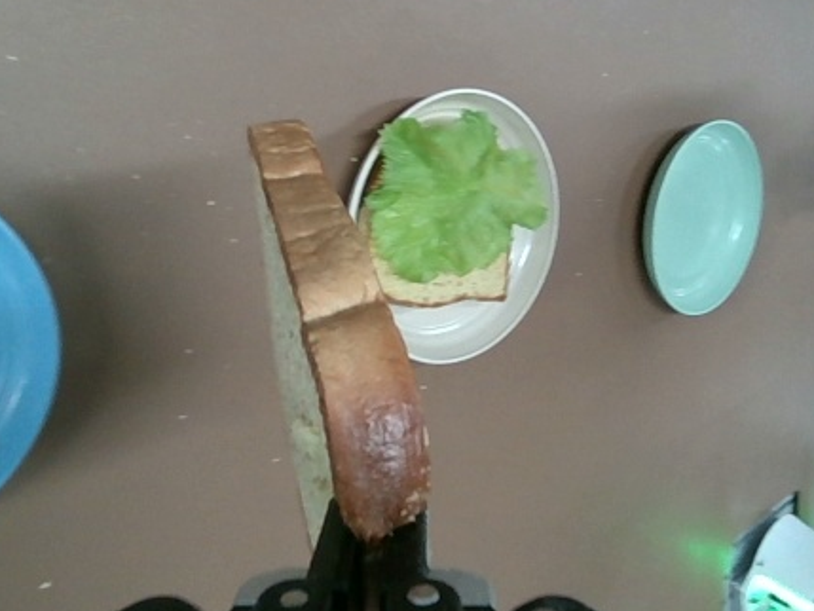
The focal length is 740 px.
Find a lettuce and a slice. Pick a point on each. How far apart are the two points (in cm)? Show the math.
Lettuce: at (456, 190), depth ≈ 49.9 cm
Slice: at (350, 389), depth ≈ 13.2 cm
Offset in the image plane ≈ 7.9 cm
Depth offset = 49.9 − 13.2 = 36.7 cm
Distance = √(offset in the image plane² + depth offset²) = √(7.9² + 36.7²) = 37.5 cm
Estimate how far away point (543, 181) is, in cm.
58.9
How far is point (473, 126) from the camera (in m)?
0.486
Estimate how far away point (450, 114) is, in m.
0.523
